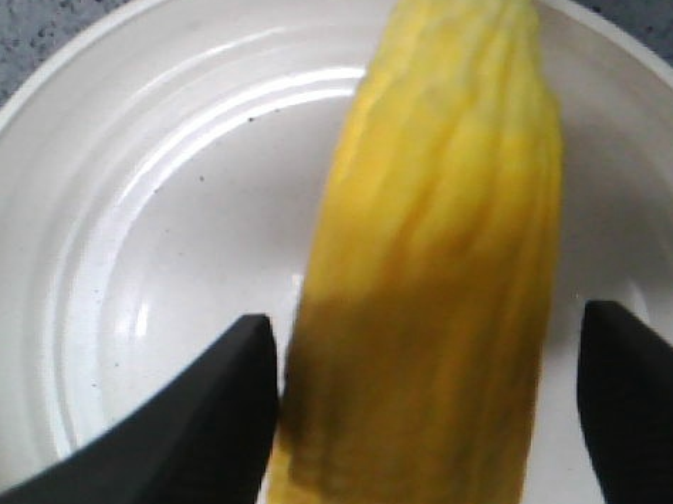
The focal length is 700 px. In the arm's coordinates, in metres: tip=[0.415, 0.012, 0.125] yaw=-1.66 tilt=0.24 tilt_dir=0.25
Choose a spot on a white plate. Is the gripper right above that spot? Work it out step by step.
White plate: pixel (161, 154)
Going straight down, the gripper lands at: (428, 355)
Gap right in the image: about -0.066 m
Gap up in the image: about 0.028 m
Image right, in the arm's axes = (cos(yaw), sin(yaw)) = (cos(-1.66), sin(-1.66)) = (-0.089, -0.996)
Image up, in the arm's axes = (-sin(yaw), cos(yaw)) = (0.996, -0.089)
Move = gap right * image right + gap up * image up = -0.066 * (-0.089, -0.996) + 0.028 * (0.996, -0.089) = (0.034, 0.063) m
Goal = tip + move = (0.415, 0.012) + (0.034, 0.063) = (0.449, 0.075) m
Distance to move = sqrt(0.034^2 + 0.063^2) = 0.072 m
Lined up (within 0.02 m)? 0.072 >= 0.02, so no
